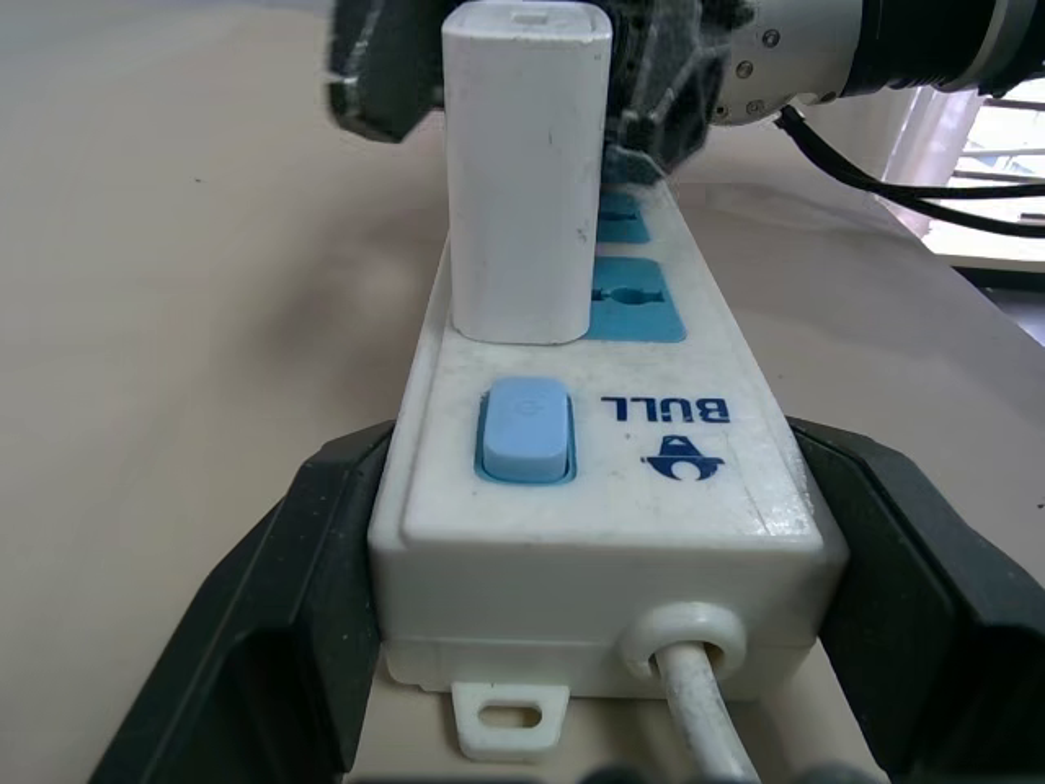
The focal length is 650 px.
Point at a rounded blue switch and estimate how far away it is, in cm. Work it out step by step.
Position in the image: (524, 433)
Opposite edges: (482, 430), (569, 430)
Span in pixels = 569 - 482 = 87 px
True span: about 1.1 cm
Depth = focal length * true span / span in pixels = 650 * 1.1 / 87 = 8.2 cm
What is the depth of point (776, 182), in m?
0.29
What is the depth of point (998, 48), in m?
0.20
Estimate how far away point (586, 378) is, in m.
0.10
